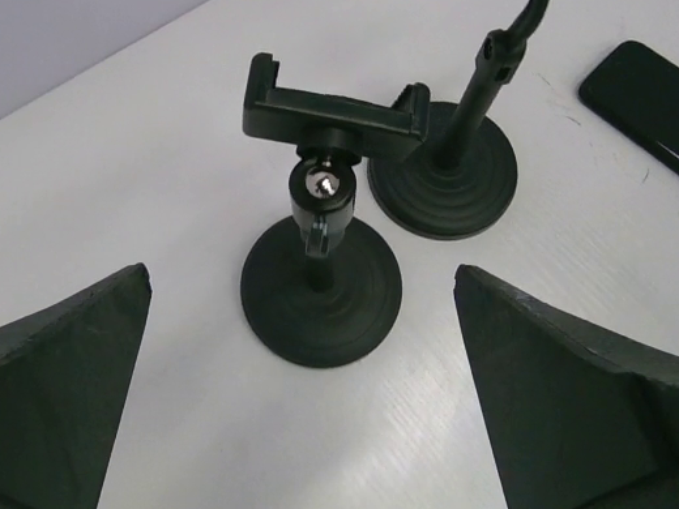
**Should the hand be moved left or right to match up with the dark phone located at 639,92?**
right

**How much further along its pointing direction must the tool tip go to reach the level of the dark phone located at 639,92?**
about 10.0 in

